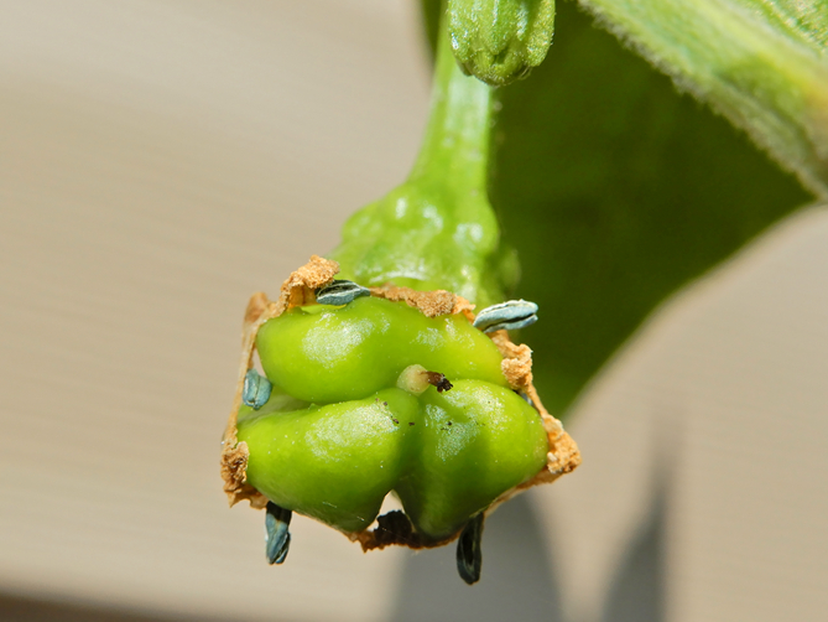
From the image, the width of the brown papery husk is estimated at 0.011 metres.
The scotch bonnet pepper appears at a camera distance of 0.033 metres.
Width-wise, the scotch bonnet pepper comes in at 0.010 metres.
